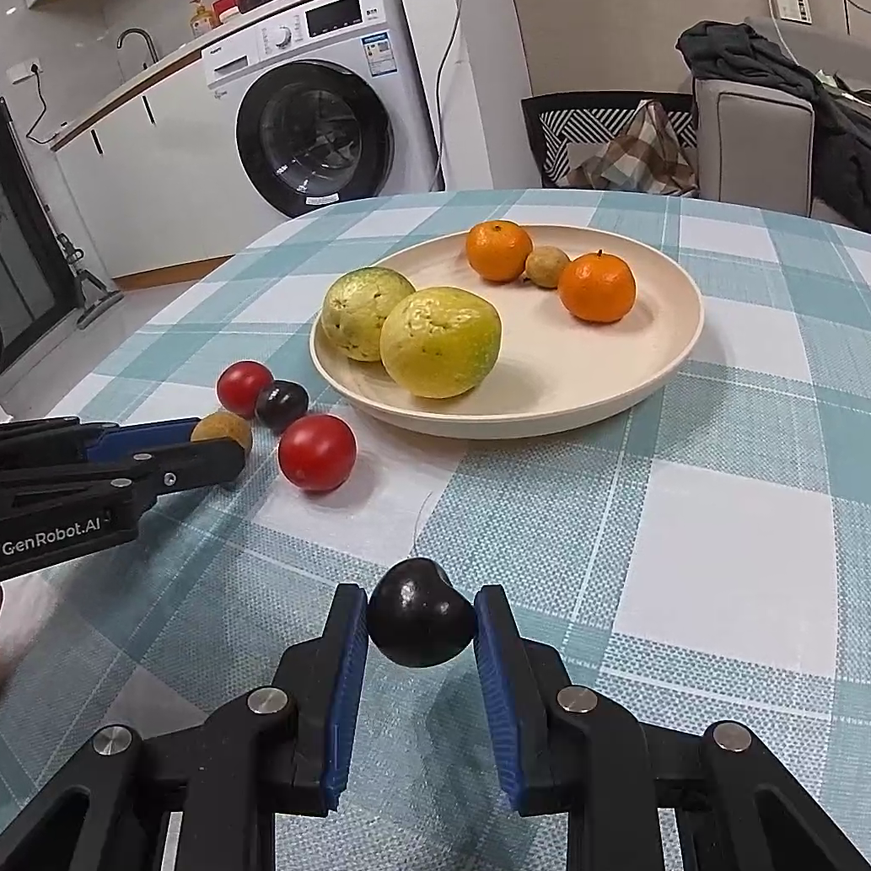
Going sideways from the left border of the picture to the tangerine near (597, 287), would the path cross the green-yellow fruit near (443, 336)'s horizontal position?
Answer: yes
If a curtain were drawn across the photo starting from the right edge, would the tangerine near (597, 287) be hidden before the centre is?
Answer: yes
